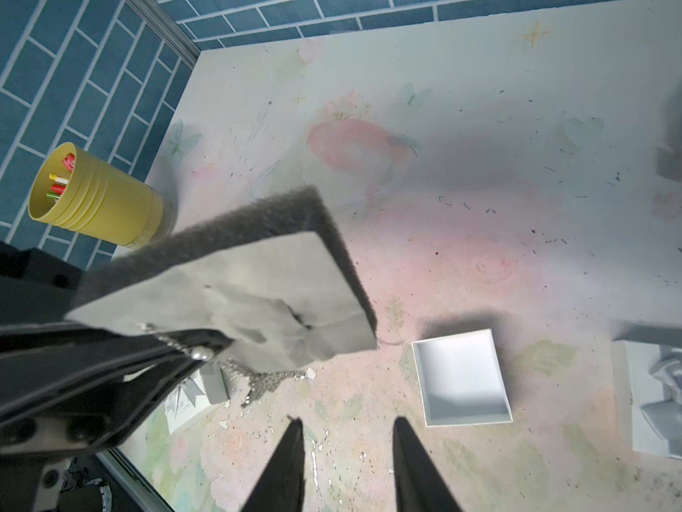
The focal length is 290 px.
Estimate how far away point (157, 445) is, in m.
0.42
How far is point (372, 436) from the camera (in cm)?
30.4
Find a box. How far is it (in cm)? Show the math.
Pixel: (463, 393)
Edge pixels: (420, 389), (501, 374)
Size in pixels = sqrt((501 - 420)^2 + (389 - 374)^2) = 82 px
Actual size ≈ 7.7 cm
Depth = focal length * actual size / size in pixels = 290 * 7.7 / 82 = 27.2 cm
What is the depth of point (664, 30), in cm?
29.7
